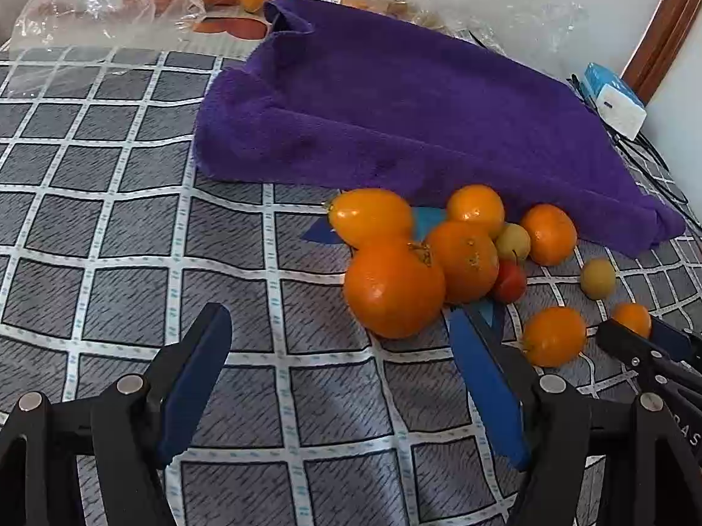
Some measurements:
Please work out how wide the large orange at pixel column 392, row 282 is. 0.037 m
Depth comparison between the large orange at pixel column 392, row 282 and the purple towel at pixel column 348, row 98: which is farther? the purple towel
What's the 3D distance the large orange at pixel column 392, row 282 to the purple towel at pixel column 348, row 98? 0.167 m
